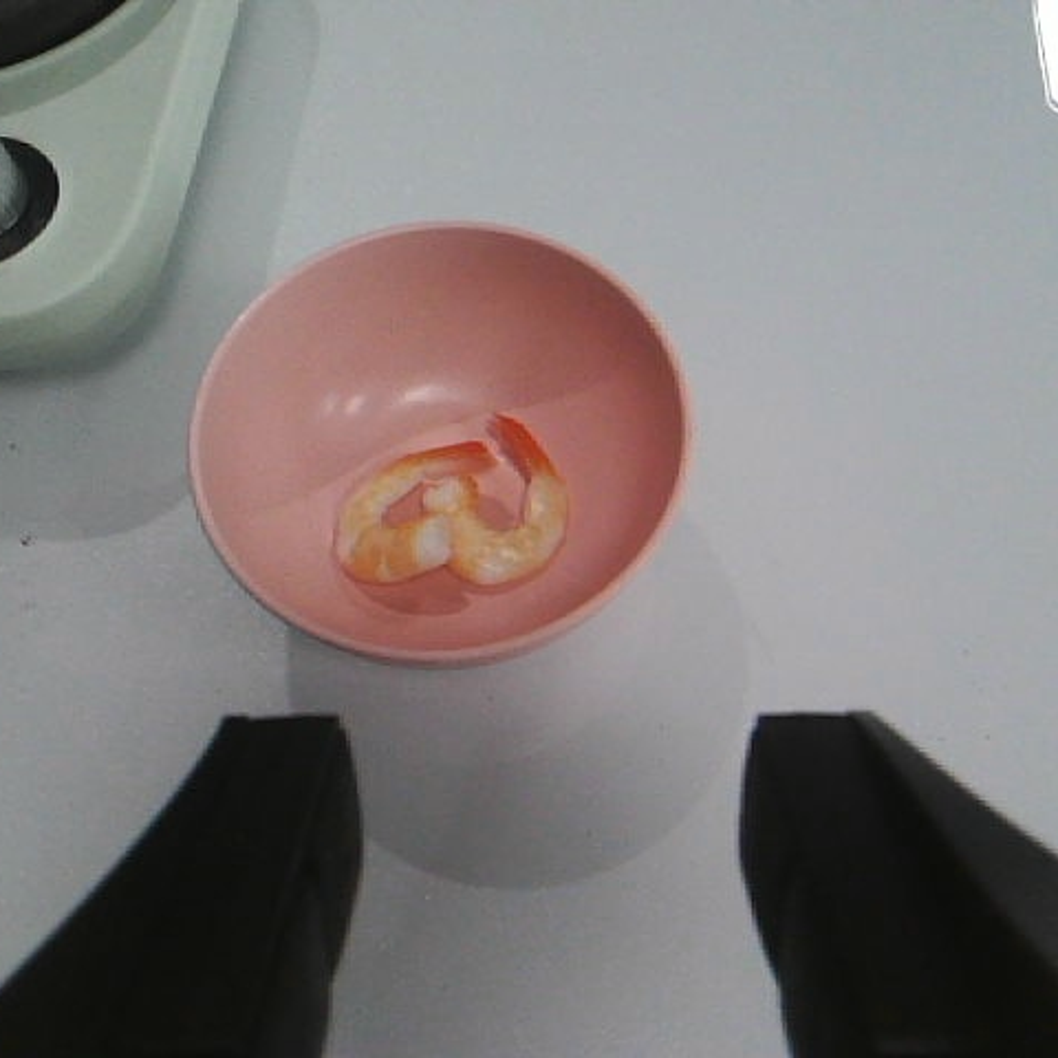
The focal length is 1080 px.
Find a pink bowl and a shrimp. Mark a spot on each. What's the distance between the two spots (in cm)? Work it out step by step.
Pink bowl: pixel (382, 353), depth ≈ 33.9 cm
Shrimp: pixel (382, 552), depth ≈ 31.9 cm
Difference in the image plane ≈ 6.1 cm
Depth difference = 33.9 − 31.9 = 2.0 cm
Total distance = √(difference in the image plane² + depth difference²) = √(6.1² + 2.0²) = 6.4 cm
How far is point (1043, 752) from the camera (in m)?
0.31
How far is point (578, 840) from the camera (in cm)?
30.3
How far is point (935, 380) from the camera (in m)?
0.37
